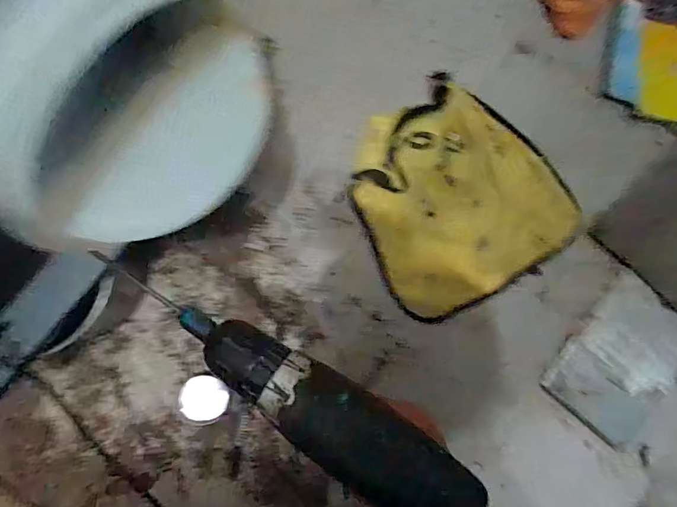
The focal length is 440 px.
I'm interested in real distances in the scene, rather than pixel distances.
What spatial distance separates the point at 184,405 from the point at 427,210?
0.367m

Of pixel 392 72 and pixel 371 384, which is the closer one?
pixel 371 384

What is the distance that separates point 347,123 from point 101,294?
1.134ft

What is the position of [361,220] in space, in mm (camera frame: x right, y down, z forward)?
(29, -41, 552)

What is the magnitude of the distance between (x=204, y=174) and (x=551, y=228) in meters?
0.483

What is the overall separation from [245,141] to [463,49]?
45.0 centimetres

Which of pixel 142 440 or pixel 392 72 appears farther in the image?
pixel 392 72

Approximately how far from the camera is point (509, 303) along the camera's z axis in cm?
59.3

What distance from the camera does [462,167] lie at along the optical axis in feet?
1.844

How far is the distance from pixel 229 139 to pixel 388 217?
0.992 ft

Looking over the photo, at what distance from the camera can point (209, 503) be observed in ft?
1.666

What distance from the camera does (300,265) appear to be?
54.1 cm

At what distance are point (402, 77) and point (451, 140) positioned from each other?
4.12 inches

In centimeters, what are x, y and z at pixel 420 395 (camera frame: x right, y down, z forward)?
(10.2, 17.8, 54.9)

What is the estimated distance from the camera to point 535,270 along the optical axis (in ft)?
1.910

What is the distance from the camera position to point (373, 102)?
56.7 centimetres

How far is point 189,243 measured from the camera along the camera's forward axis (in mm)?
520

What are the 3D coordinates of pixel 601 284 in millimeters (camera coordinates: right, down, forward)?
(362, 42, 605)

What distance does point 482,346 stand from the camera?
0.554 metres

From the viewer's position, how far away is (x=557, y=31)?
0.611m

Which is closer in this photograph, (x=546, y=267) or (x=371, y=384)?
(x=371, y=384)
